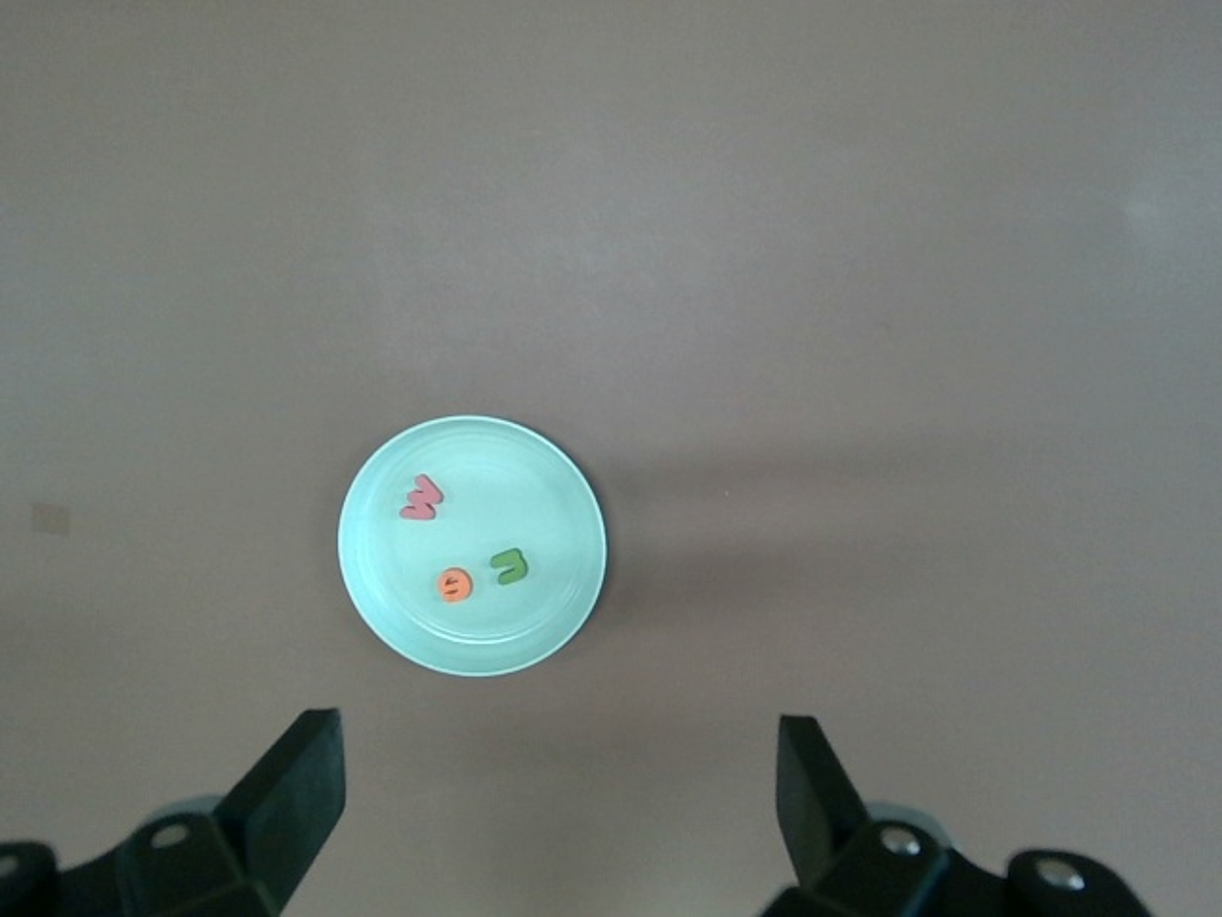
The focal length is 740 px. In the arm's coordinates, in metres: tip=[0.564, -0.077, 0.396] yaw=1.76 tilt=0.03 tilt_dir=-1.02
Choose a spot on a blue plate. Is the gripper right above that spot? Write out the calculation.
Blue plate: at (472, 535)
Where the gripper would land: (612, 474)
Gap right in the image ~ -0.107 m
Gap up in the image ~ -0.047 m
Image right, in the arm's axes = (cos(yaw), sin(yaw)) = (cos(1.76), sin(1.76)) = (-0.188, 0.982)
Image up, in the arm's axes = (-sin(yaw), cos(yaw)) = (-0.982, -0.188)
Move = gap right * image right + gap up * image up = -0.107 * (-0.188, 0.982) + (-0.047) * (-0.982, -0.188) = (0.066, -0.096) m
Target = tip + move = (0.564, -0.077) + (0.066, -0.096) = (0.630, -0.173) m
Distance to move = sqrt(0.066**2 + (-0.096)**2) = 0.116 m
Lined up (within 0.02 m)? 0.116 >= 0.02, so no
